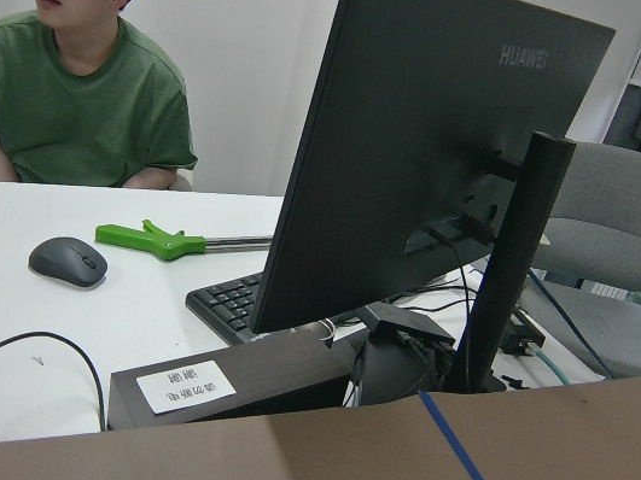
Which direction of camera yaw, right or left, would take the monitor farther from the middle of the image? left
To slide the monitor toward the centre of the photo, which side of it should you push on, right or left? right
